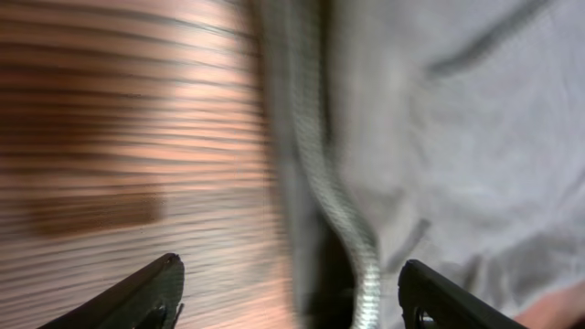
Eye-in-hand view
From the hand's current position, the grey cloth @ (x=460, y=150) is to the right.
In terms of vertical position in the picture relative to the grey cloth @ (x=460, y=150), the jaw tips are further down.
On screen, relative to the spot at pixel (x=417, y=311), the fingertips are higher.
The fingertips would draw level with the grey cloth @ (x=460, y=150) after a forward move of 9 cm.
